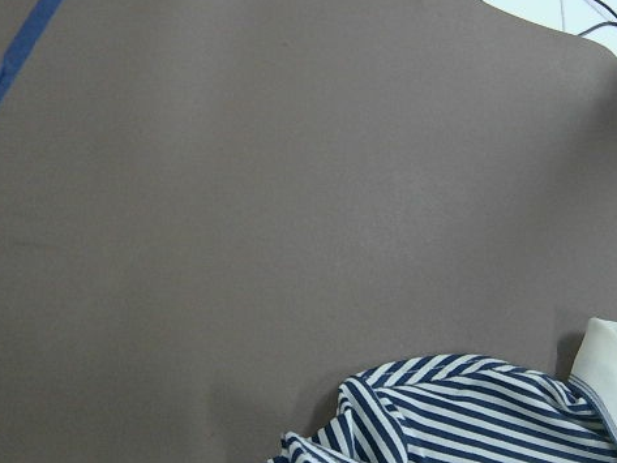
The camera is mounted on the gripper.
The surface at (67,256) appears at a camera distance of 24.4 cm.
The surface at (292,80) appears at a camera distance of 33.7 cm.
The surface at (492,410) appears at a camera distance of 27.5 cm.
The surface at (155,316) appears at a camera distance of 24.5 cm.
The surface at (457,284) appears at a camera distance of 30.7 cm.
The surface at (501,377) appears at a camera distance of 27.7 cm.
